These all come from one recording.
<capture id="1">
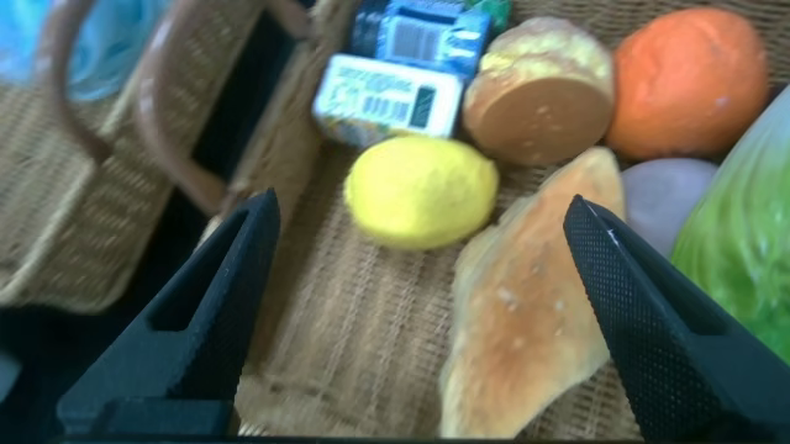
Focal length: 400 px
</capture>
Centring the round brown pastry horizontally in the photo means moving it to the left.
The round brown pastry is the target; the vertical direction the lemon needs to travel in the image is up.
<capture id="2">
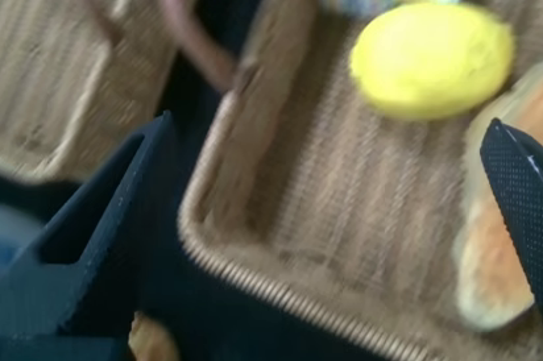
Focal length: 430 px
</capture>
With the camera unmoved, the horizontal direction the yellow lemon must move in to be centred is left.
